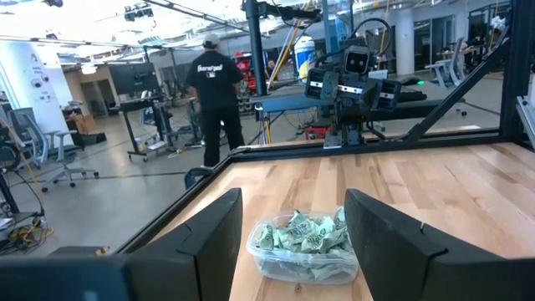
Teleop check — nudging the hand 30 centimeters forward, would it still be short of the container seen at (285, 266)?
No.
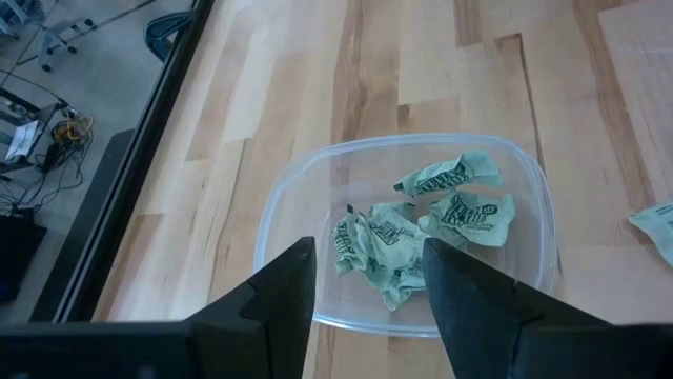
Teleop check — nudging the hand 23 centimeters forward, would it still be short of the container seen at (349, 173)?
No.
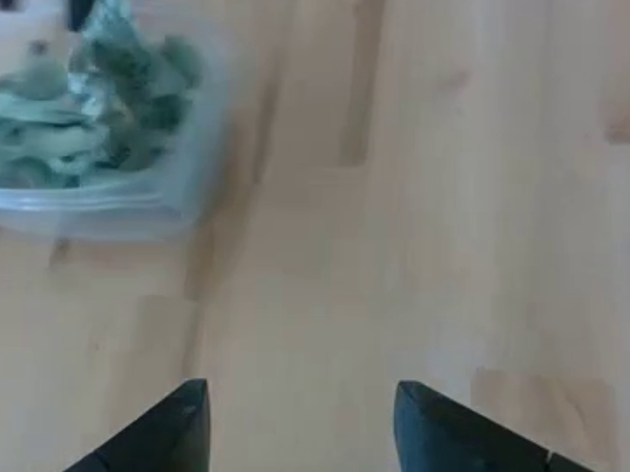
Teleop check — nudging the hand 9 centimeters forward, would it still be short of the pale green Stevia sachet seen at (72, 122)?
Yes.
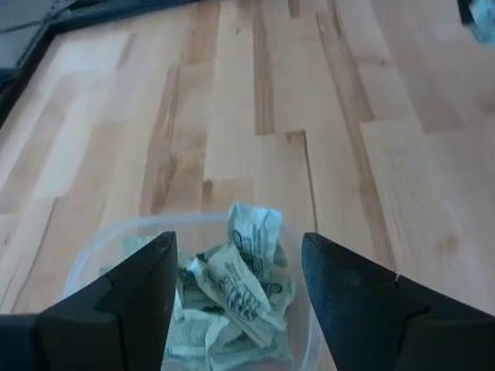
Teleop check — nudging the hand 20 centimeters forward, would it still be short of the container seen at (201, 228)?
No.
